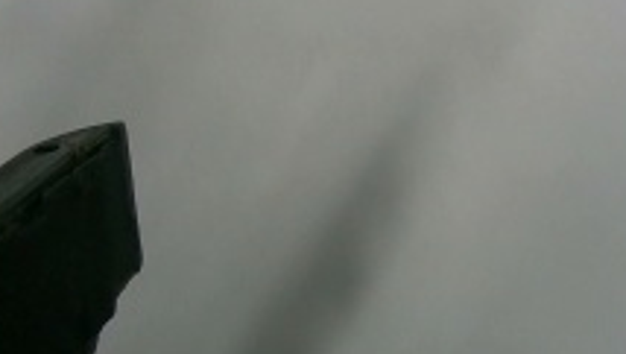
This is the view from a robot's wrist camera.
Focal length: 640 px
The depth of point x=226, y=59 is 18.5 cm.
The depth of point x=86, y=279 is 8.3 cm.
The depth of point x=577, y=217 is 19.1 cm.
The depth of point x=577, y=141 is 19.1 cm.
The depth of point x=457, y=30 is 18.8 cm.
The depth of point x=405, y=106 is 18.8 cm.
